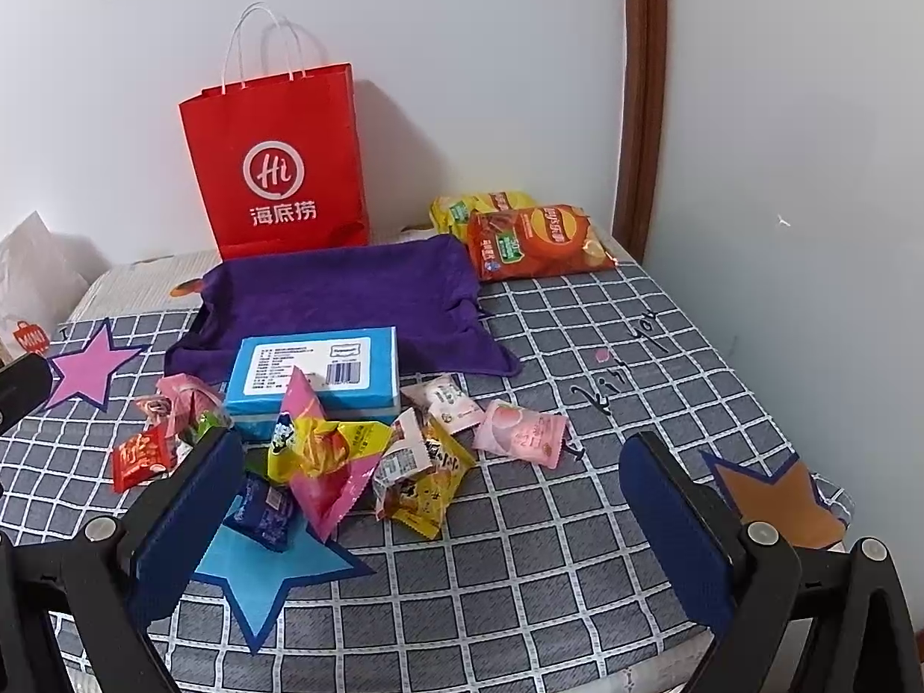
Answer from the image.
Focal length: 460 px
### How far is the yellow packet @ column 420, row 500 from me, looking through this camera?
32.3 centimetres

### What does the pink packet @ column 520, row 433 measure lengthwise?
7.3 centimetres

